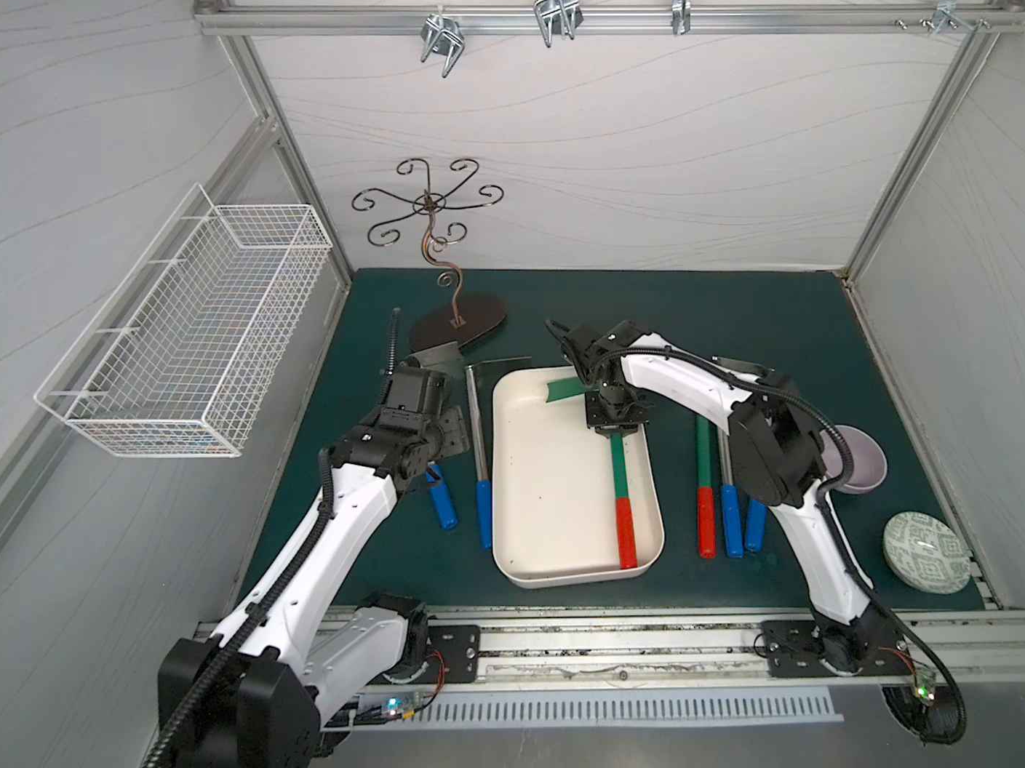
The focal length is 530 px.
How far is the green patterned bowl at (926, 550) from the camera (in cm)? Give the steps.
Actual size ≈ 11.0 cm
Opposite edges: (906, 581), (945, 520)
Size in pixels = √((945 − 906)² + (581 − 520)²) = 72 px
Distance from the camera = focal length × actual size / size in pixels = 530 × 11.0 / 72 = 81.0 cm
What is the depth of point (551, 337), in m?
0.823
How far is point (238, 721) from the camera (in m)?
0.380
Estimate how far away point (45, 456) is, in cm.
53.1
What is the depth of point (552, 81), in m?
0.927
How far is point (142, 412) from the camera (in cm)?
64.2
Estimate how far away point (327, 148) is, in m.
1.007
